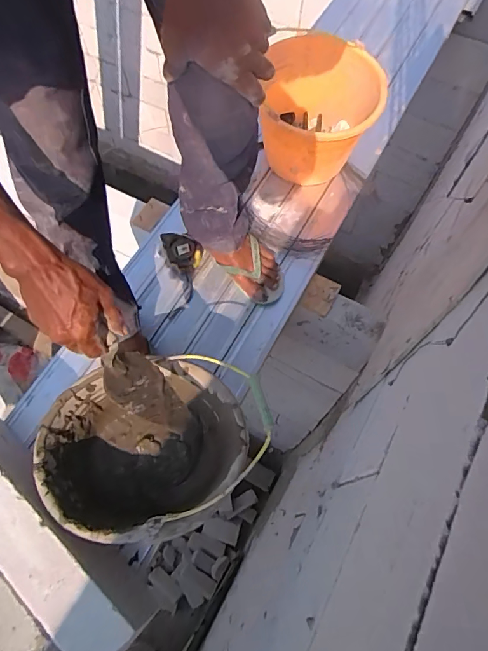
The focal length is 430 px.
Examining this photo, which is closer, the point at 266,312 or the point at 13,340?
the point at 266,312

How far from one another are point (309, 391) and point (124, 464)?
0.818 metres

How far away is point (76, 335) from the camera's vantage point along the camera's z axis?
47.0cm

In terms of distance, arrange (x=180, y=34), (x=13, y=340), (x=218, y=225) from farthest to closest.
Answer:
(x=13, y=340) → (x=218, y=225) → (x=180, y=34)

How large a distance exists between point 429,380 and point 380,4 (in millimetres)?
1393

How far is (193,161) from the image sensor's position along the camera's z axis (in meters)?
0.644

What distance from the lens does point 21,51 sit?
44.8cm

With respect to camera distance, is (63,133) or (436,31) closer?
(63,133)

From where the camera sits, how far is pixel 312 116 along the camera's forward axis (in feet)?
3.548

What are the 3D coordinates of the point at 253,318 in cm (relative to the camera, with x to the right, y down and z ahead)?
(2.0, -1.6, 91.8)

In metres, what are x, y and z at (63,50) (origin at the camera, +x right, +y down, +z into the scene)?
(-0.200, -0.305, 0.471)

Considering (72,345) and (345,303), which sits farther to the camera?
(345,303)

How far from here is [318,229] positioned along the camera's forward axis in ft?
3.306

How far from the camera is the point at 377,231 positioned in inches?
104.15

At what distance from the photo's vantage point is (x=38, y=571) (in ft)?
1.805

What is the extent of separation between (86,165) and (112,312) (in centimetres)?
19.6

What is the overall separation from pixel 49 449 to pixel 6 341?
7.147ft

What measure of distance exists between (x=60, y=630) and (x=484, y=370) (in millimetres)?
569

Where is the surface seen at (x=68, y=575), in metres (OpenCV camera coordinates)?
(-0.229, 0.326, 0.556)

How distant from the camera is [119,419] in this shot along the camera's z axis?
28.98 inches

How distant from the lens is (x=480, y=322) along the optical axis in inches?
14.55

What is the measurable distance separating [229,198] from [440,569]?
0.610m

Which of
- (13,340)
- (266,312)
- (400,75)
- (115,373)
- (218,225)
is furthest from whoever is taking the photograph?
(13,340)
